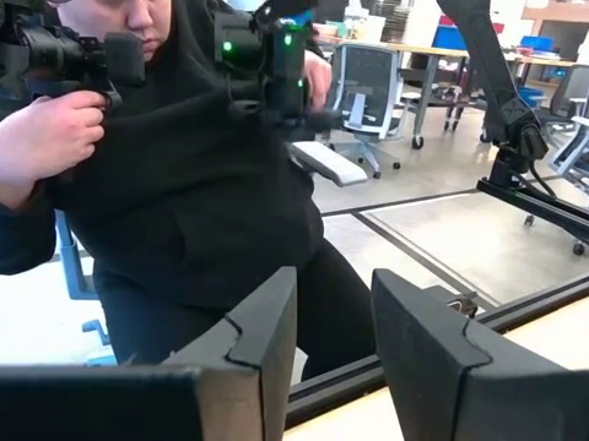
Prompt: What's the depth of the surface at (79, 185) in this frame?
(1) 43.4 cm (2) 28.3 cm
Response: 1

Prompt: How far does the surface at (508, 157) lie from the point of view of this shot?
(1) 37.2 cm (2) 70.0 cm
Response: 2

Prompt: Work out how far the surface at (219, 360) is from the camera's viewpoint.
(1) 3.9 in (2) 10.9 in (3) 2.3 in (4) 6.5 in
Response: 3

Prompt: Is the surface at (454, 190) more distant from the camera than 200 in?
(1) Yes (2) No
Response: 2

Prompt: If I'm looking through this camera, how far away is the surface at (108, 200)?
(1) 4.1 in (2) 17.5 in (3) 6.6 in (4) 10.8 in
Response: 2

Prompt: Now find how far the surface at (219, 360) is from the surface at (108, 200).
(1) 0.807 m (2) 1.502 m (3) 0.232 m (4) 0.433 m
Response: 4

